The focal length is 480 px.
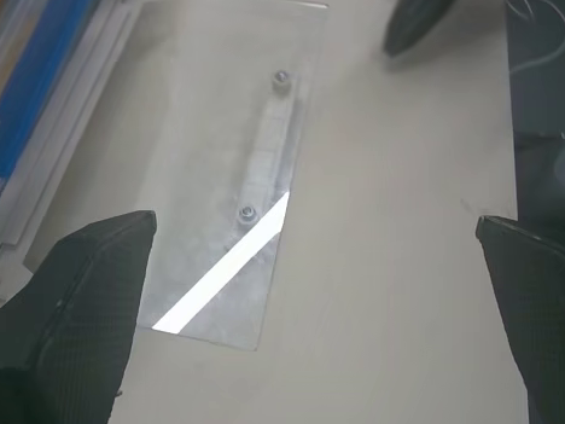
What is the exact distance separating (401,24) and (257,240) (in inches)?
6.96

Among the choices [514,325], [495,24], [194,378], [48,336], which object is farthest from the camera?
[495,24]

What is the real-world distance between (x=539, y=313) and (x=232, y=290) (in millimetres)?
192

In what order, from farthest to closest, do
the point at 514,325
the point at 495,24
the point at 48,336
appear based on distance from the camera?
1. the point at 495,24
2. the point at 514,325
3. the point at 48,336

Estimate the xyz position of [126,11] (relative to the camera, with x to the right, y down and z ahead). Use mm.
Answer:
(-102, -131, 305)

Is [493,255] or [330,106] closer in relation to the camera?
[493,255]

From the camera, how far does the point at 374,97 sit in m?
0.31

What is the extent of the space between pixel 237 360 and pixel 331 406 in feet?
0.17

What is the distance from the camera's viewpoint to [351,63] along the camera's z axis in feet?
1.06

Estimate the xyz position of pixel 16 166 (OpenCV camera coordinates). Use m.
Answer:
(-0.130, -0.023, 0.232)

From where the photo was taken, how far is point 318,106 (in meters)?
0.31

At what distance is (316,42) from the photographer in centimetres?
32.4

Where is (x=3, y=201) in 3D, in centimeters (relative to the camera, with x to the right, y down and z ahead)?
(-13.0, -0.5, 22.1)

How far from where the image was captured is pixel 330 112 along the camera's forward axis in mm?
308

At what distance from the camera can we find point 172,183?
11.09 inches

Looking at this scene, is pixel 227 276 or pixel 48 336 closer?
pixel 48 336

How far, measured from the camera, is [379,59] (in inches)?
12.78

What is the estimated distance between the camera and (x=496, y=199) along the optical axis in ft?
0.93

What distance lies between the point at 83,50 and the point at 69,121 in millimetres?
53

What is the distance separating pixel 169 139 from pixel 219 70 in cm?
6.0

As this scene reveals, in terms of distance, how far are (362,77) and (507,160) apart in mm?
107

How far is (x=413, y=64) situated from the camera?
0.32 metres

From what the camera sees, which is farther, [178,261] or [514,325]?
[178,261]
